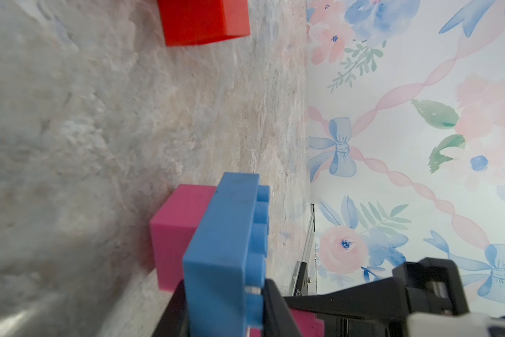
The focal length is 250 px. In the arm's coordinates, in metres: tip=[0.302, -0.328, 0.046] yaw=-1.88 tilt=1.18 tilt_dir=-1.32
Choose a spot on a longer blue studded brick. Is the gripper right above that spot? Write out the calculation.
Longer blue studded brick: pixel (224, 252)
Where the gripper would land: (167, 274)
Offset right in the picture ≈ -0.020 m (measured in the arm's xy plane; from this camera angle, the point appears right of the landing spot)
Offset up in the picture ≈ 0.020 m
Picture right, in the arm's axes = (cos(yaw), sin(yaw)) = (cos(-1.88), sin(-1.88)) = (-0.304, -0.953)
Picture up, in the arm's axes = (-sin(yaw), cos(yaw)) = (0.953, -0.304)
Move = offset right × picture right + offset up × picture up = -0.020 × (-0.304, -0.953) + 0.020 × (0.953, -0.304) = (0.025, 0.013) m
Target = tip + move = (0.302, -0.328) + (0.025, 0.013) = (0.327, -0.315) m
Length of the move = √(0.025² + 0.013²) = 0.028 m
Lined up (within 0.02 m)? 0.028 ≥ 0.02, so no
